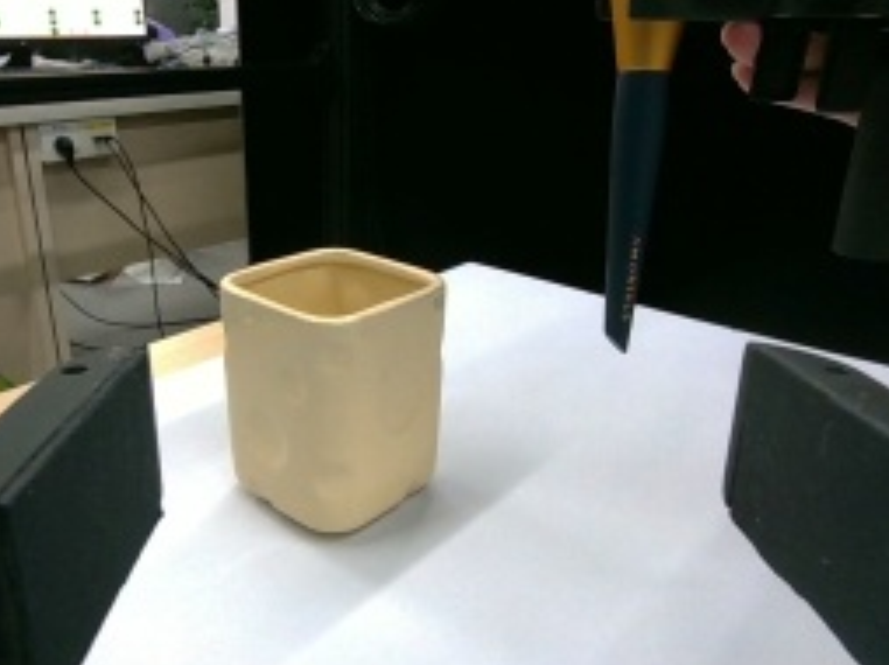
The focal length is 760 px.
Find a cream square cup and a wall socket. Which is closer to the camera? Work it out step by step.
Cream square cup: at (295, 386), depth ≈ 31.1 cm
Wall socket: at (89, 131), depth ≈ 150.5 cm
Comparison: 31.1 < 150.5
Closer to the camera: cream square cup
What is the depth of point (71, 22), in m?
1.674
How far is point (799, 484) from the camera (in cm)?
8.8
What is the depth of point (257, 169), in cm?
143.0
